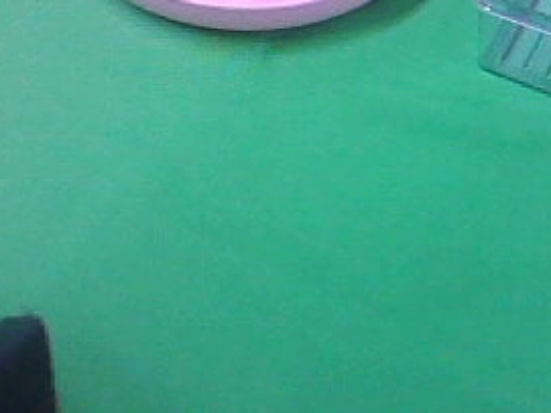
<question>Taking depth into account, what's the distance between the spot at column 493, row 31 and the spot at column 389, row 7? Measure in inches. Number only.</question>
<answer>2.5</answer>
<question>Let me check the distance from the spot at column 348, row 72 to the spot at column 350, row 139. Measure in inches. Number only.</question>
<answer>1.5</answer>
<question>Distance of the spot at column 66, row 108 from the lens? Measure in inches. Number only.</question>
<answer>17.9</answer>
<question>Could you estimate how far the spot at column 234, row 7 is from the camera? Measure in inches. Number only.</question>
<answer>17.8</answer>
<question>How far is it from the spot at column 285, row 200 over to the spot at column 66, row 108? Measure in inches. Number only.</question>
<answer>4.3</answer>
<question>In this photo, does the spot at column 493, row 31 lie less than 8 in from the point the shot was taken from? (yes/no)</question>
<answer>No.</answer>
